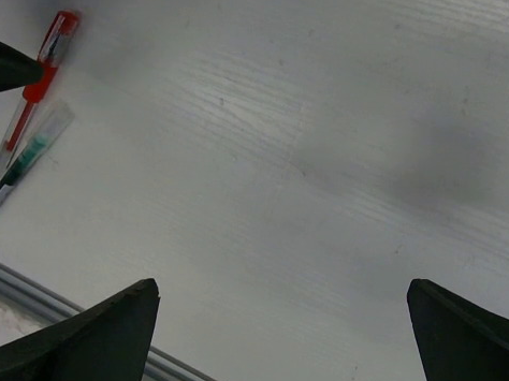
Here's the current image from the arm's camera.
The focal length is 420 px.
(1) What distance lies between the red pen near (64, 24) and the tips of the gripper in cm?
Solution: My estimate: 20.4 centimeters.
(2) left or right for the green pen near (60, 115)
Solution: Left.
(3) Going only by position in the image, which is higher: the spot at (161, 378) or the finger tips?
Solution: The finger tips are higher in the image.
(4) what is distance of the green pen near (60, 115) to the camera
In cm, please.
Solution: Its depth is about 26.6 centimeters.
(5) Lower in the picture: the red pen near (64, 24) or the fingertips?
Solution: In the picture, the fingertips appear lower than the red pen near (64, 24).
